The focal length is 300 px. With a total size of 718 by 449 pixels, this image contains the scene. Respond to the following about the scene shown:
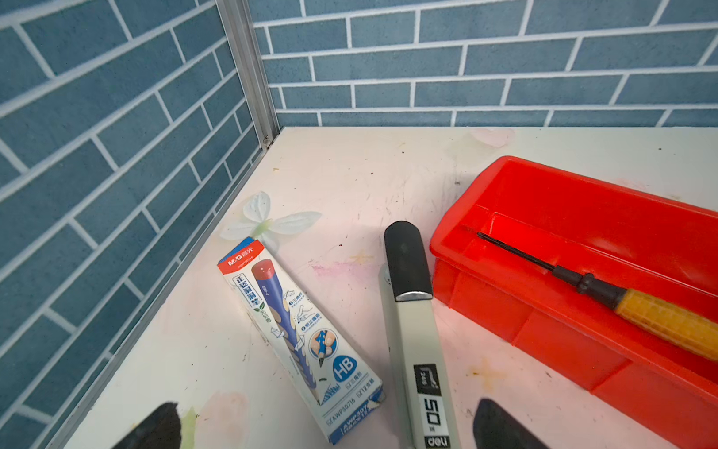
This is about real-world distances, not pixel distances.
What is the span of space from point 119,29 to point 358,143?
0.979 feet

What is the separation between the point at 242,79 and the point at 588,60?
1.548 feet

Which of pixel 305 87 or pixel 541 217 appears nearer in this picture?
pixel 541 217

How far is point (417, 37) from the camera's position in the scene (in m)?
0.41

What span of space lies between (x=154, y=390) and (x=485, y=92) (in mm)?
499

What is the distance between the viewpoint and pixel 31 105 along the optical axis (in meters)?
0.21

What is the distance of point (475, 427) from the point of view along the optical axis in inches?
3.69

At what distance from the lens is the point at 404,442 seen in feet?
0.63

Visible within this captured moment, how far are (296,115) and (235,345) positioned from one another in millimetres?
399

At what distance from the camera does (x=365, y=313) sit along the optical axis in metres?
0.26

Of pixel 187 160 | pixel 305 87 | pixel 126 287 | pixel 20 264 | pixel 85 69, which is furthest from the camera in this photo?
pixel 305 87

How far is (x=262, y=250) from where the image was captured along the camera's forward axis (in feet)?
0.95

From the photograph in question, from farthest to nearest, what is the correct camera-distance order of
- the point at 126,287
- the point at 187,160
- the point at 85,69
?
the point at 187,160 > the point at 126,287 > the point at 85,69

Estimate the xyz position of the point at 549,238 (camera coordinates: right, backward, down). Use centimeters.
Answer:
(17.3, -29.5, 1.2)

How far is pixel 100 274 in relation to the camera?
27.0 centimetres

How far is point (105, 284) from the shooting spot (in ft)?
0.91

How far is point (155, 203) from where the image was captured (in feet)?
1.08

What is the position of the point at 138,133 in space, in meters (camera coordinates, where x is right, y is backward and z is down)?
(-0.240, -0.300, -0.093)

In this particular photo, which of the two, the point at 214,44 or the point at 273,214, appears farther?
the point at 214,44

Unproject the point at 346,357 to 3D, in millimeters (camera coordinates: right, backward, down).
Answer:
(-10, -216, 91)

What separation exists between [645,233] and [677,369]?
0.12 m

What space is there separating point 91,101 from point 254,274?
211 millimetres

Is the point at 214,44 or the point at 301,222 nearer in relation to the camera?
the point at 301,222
